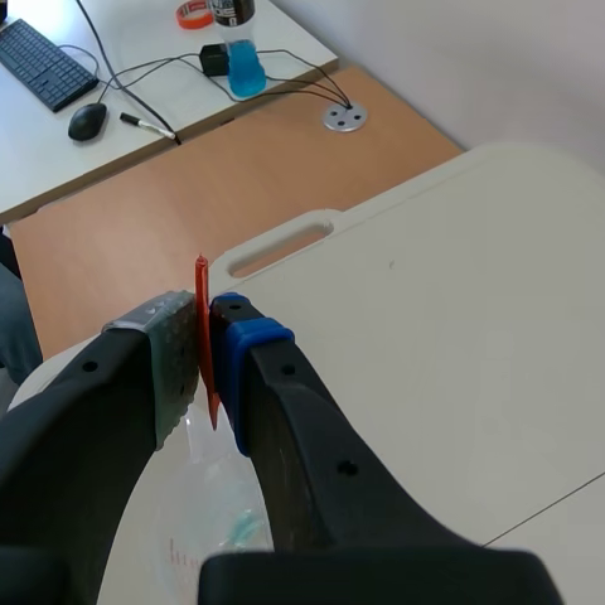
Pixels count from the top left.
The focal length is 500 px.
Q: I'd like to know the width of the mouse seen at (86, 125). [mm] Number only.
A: 60
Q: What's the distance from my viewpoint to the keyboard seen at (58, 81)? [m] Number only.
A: 1.03
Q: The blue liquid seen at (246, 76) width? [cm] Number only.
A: 6
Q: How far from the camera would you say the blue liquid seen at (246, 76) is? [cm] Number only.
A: 90
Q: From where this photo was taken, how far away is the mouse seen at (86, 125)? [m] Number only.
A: 0.92
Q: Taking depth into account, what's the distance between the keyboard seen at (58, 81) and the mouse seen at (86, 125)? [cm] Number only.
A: 20
